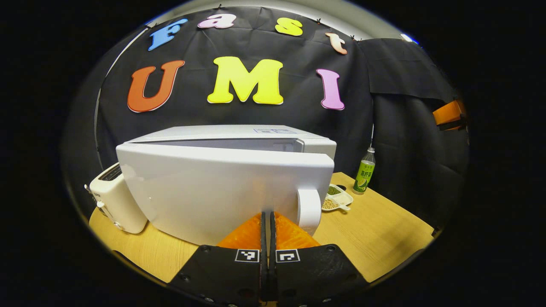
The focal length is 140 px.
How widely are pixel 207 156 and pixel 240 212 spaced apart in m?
0.080

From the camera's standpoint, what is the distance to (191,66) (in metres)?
0.397

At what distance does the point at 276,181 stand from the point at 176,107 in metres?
0.561

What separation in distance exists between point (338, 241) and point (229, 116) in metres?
0.613

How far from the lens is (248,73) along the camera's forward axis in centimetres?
50.6

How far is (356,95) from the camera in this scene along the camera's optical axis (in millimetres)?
643

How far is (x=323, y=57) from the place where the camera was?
57.3 cm

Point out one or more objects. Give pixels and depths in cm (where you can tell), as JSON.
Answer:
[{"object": "wooden table", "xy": [379, 232]}, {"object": "white toaster", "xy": [113, 198]}, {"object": "white microwave", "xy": [273, 133]}, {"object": "handle", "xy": [308, 211], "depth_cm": 11.6}]

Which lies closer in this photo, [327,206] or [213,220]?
[213,220]

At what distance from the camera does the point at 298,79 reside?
57.7cm

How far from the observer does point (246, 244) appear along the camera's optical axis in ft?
0.261

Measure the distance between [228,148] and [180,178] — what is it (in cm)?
8.7

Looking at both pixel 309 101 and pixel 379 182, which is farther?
pixel 379 182

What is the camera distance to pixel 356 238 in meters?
0.224

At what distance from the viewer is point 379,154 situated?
688 millimetres

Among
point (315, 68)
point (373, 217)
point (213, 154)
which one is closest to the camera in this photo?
point (213, 154)

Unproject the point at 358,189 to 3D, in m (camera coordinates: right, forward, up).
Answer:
(0.327, 0.427, -0.145)

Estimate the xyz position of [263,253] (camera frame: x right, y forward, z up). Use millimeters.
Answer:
(-5, 68, -73)
